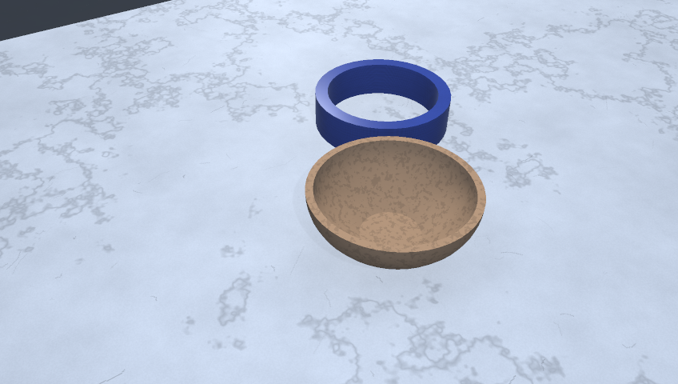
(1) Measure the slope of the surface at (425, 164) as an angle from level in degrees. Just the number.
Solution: 68
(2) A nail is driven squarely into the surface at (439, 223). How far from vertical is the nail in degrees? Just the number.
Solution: 37
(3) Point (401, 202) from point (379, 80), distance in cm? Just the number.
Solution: 13.4
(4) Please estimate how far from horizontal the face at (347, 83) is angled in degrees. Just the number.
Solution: 90
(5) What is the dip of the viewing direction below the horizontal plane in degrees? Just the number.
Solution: 40
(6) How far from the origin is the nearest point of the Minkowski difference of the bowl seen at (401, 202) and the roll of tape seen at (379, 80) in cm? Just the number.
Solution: 2.5
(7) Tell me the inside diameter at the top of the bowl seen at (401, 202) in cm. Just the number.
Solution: 8.5
